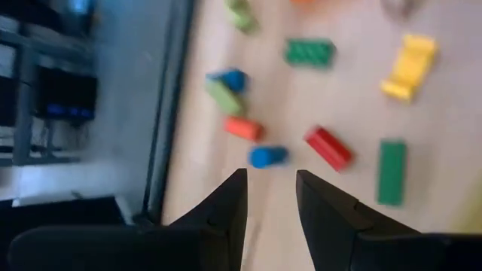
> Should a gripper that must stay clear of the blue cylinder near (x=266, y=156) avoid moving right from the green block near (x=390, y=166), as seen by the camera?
no
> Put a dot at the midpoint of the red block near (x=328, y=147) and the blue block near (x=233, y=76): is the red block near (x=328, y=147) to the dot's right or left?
right
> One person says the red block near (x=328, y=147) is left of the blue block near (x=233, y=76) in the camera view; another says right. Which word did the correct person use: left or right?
right
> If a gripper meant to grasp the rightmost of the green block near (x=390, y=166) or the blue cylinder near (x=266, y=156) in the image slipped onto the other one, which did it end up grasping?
the blue cylinder
